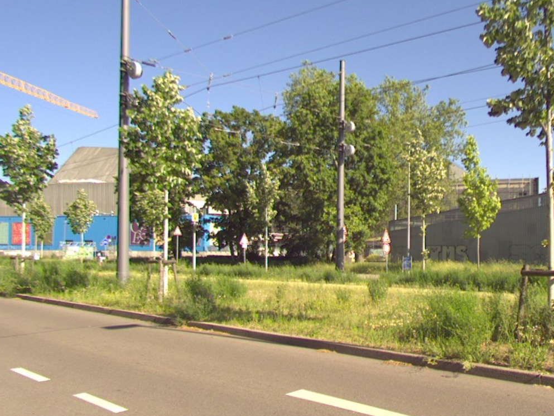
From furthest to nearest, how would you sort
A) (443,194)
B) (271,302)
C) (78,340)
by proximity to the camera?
(443,194), (271,302), (78,340)

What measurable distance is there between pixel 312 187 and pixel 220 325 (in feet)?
127

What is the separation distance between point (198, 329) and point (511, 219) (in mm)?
35143

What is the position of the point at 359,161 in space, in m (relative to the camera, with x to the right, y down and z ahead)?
(7.18, -3.88, 47.87)

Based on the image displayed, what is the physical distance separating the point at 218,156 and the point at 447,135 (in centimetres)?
2491

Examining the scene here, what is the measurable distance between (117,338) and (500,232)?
3645 cm

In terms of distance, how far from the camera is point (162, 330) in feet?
34.6

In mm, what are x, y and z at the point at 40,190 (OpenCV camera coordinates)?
(-8399, -587, 22024)

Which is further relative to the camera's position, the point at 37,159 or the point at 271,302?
the point at 37,159

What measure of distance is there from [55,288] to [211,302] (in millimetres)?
8187

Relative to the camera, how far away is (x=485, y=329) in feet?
23.4

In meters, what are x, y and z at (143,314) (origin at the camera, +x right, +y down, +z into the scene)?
(-2.71, 2.17, 12.12)

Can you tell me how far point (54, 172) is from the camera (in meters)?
22.0

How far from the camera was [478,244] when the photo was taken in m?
41.9

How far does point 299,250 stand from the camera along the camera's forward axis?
184 feet

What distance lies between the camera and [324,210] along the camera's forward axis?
44.3 meters

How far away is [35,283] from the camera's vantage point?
18236 mm

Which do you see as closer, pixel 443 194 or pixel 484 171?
pixel 443 194

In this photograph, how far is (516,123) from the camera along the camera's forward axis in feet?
23.7

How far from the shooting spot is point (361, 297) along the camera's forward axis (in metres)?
14.8

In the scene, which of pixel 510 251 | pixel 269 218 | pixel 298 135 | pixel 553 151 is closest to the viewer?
pixel 553 151

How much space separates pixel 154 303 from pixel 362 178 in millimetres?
34240
